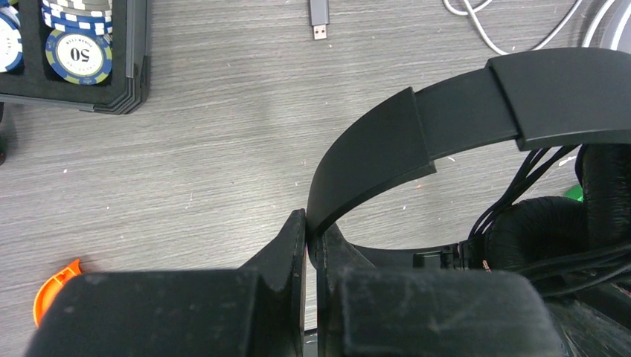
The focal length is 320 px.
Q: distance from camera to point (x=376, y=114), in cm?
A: approx. 8.7 centimetres
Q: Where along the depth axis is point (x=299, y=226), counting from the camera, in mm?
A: approx. 117 millimetres
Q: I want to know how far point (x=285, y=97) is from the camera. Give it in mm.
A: approx. 306 millimetres
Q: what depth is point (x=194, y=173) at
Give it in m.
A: approx. 0.302 metres
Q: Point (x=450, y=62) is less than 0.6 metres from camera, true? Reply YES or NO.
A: YES
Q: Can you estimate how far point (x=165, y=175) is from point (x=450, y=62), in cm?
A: approx. 30.8 centimetres
